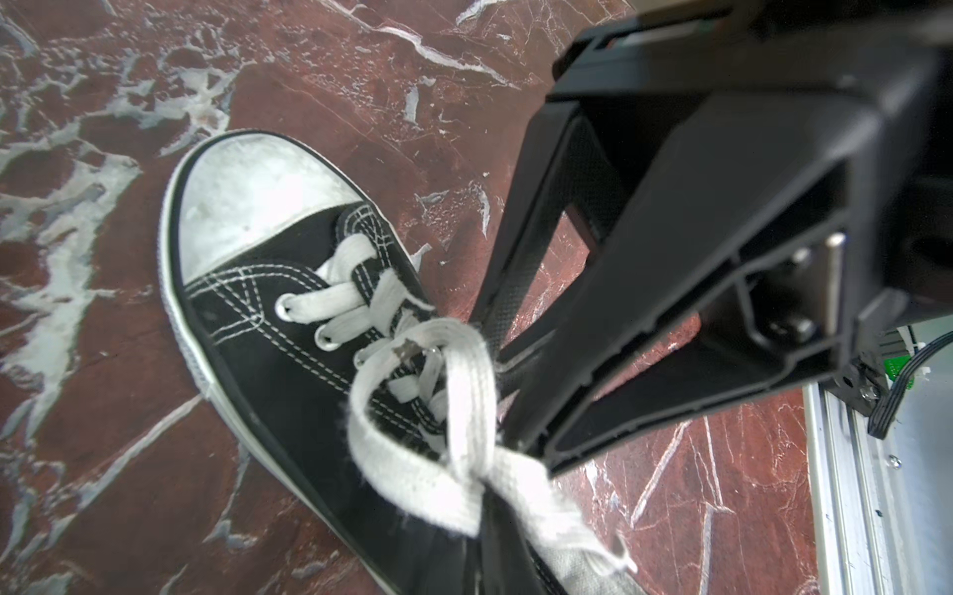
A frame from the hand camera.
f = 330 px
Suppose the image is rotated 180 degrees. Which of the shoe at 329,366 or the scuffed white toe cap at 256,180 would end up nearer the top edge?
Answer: The shoe.
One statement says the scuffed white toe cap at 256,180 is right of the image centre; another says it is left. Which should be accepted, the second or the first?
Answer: The second.
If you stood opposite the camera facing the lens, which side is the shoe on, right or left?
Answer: Right.
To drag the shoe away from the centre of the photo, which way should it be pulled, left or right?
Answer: Left.
